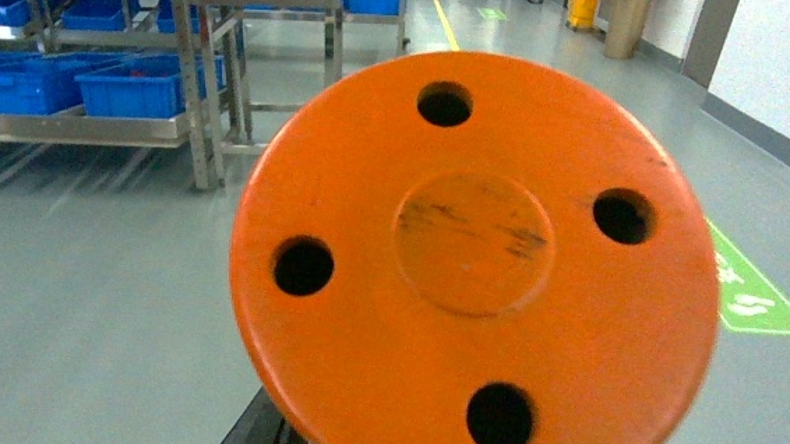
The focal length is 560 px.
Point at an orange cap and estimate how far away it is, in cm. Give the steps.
Position in the image: (472, 277)
Opposite edges: (254, 172), (694, 392)
Span in pixels = sqrt((694 - 254)^2 + (392 - 172)^2) = 492 px
True span ≈ 6.5 cm
Distance = focal length * true span / span in pixels = 560 * 6.5 / 492 = 7.4 cm
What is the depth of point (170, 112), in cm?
211.4
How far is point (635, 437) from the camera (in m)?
0.07
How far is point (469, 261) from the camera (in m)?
0.08
